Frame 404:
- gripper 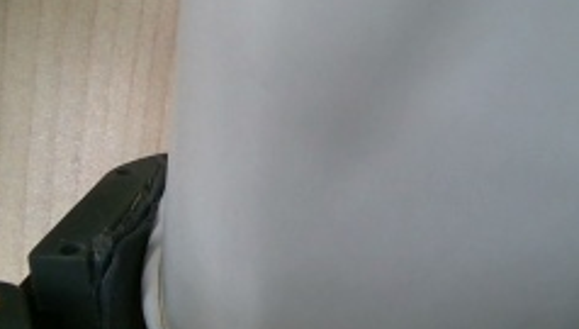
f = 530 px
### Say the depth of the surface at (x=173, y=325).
~6.0 centimeters

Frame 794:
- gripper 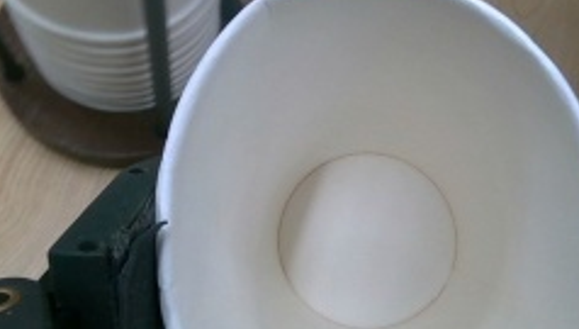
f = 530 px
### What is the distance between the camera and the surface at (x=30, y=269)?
~19.2 centimeters

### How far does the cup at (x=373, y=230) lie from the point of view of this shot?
~12.4 centimeters

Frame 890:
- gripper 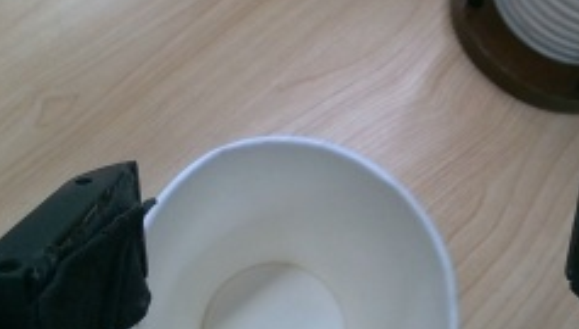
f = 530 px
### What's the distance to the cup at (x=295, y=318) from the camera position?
~19.8 centimeters

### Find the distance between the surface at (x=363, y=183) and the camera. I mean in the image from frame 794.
~12.5 centimeters

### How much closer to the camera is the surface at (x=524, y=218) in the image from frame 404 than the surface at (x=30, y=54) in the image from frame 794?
15.9 centimeters

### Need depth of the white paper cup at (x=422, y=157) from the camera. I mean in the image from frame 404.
~4.0 centimeters

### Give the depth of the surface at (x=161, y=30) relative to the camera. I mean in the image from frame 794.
~15.1 centimeters

